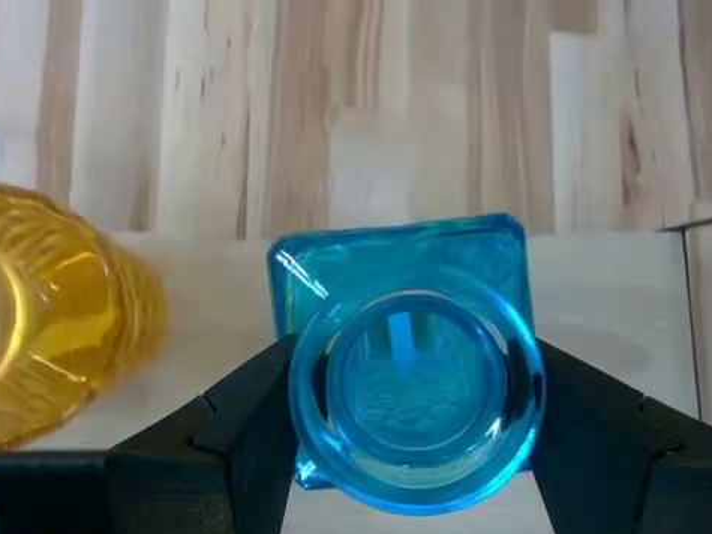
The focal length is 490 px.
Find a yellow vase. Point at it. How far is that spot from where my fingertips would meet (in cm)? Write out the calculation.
Where the fingertips would meet: pixel (415, 358), depth ≈ 11.0 cm
Yellow vase: pixel (29, 314), depth ≈ 11.5 cm
Ahead = object depth - fingertip depth = 11.5 - 11.0 = 0.5 cm
Right of the fingertips ≈ -9.2 cm
Down from the fingertips ≈ -0.9 cm
Distance = sqrt(ahead^2 + right^2 + down^2) = sqrt(0.5^2 + (-9.2)^2 + (-0.9)^2) = 9.3 cm
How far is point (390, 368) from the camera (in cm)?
8.6
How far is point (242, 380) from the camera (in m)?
0.080
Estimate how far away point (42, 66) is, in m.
0.254
